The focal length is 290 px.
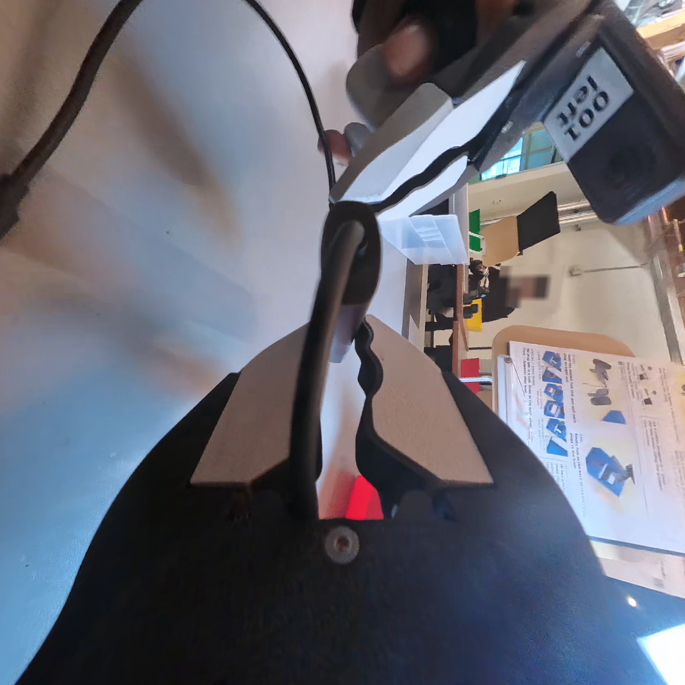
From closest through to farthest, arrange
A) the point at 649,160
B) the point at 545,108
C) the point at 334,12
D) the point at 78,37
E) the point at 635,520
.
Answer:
the point at 78,37, the point at 649,160, the point at 545,108, the point at 334,12, the point at 635,520

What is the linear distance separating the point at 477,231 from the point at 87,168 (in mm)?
2476

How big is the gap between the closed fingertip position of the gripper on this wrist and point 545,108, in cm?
17.4

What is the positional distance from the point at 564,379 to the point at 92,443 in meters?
0.598

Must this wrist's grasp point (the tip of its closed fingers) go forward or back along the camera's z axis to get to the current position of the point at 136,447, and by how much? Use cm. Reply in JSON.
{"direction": "back", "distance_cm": 2.8}

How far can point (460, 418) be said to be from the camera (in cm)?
7.8

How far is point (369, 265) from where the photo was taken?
7.3 cm

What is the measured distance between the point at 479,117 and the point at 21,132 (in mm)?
168

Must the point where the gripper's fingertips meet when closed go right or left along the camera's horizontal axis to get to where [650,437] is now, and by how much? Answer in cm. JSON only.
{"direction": "right", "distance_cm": 48.1}

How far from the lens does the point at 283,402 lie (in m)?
0.083

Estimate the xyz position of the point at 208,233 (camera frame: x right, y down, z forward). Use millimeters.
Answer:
(-70, -56, 149)

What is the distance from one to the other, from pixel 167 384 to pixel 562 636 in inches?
5.59

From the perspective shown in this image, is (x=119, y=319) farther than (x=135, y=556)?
Yes

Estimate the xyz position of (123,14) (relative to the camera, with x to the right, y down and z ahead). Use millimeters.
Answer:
(-86, -128, 112)

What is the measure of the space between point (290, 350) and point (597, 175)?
189 millimetres

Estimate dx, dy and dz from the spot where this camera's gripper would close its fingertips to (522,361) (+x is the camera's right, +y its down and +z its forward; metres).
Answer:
(0.310, 0.042, 0.350)

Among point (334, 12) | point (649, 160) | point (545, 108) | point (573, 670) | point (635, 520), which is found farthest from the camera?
point (635, 520)

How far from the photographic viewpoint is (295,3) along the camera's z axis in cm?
22.1

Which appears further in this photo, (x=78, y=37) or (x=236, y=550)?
(x=78, y=37)

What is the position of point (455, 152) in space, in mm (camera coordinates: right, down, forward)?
(58, -97, 147)

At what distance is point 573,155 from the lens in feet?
0.539

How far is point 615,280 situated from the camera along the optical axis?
4044mm

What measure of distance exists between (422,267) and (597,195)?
0.521 meters

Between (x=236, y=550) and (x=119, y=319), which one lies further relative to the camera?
(x=119, y=319)

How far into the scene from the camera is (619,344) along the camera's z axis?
1.642 ft

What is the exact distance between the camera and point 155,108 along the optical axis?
12.5cm

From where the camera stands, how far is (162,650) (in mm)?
39
